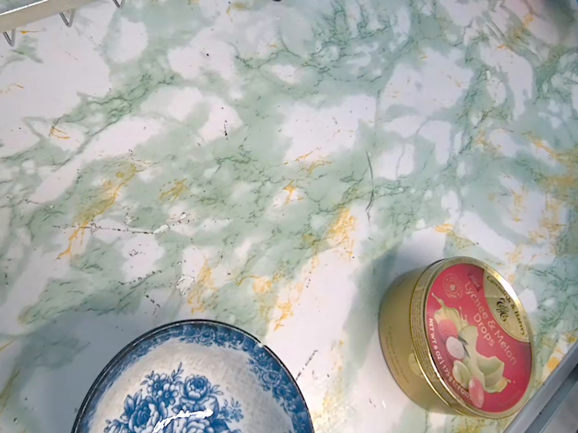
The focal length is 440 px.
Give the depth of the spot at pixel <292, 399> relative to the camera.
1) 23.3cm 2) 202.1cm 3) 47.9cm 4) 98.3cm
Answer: 1
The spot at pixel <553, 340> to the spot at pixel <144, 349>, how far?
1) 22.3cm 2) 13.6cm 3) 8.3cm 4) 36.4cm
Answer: 4
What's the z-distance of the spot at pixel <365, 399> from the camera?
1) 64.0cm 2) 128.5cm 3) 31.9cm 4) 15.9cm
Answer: 3
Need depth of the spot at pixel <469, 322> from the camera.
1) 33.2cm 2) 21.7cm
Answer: 1
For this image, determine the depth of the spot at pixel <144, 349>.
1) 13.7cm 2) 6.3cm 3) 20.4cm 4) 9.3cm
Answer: 3
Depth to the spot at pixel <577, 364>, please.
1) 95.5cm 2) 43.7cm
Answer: 2
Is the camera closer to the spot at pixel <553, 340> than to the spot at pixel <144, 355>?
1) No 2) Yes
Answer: 1
